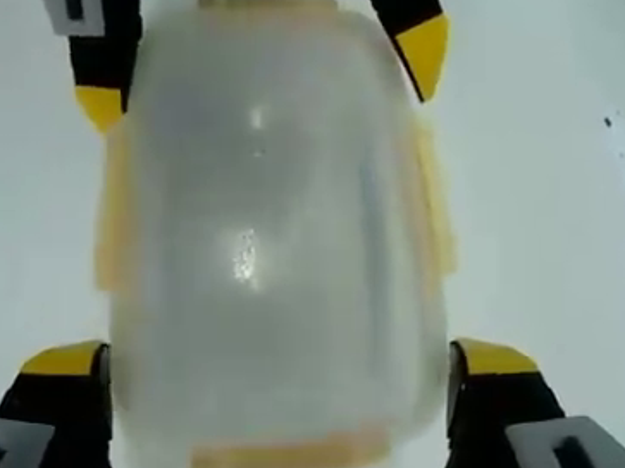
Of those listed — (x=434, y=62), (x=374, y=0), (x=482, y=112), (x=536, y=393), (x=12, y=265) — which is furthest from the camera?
(x=482, y=112)

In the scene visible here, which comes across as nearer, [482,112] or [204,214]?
[204,214]

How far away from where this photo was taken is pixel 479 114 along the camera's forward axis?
0.22 m

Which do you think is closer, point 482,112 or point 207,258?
point 207,258

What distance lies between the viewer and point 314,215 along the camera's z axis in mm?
173

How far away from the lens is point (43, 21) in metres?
0.19

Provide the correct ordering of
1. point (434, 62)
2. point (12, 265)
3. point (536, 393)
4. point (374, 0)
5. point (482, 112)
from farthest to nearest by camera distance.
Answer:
point (482, 112) → point (12, 265) → point (434, 62) → point (374, 0) → point (536, 393)

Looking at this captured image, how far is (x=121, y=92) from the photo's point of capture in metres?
0.12

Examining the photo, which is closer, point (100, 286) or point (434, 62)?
point (434, 62)

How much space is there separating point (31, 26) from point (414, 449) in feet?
1.28

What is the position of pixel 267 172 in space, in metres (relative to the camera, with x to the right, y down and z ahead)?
(-0.021, -0.029, 0.171)

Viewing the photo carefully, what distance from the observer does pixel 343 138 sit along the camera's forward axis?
0.593 ft

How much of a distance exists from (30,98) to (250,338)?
0.21 m

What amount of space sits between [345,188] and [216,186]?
63 millimetres

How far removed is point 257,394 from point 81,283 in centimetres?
10.6

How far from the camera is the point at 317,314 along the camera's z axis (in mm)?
165

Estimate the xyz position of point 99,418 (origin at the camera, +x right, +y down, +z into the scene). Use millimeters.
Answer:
(-47, 46, 66)

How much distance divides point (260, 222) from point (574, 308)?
22.2 centimetres

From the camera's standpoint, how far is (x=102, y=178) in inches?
6.90

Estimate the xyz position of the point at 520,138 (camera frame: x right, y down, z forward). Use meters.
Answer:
(0.152, -0.062, 0.226)

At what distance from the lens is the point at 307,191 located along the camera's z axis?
17.3 centimetres

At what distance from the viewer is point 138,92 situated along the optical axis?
0.15m

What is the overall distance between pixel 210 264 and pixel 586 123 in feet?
1.05
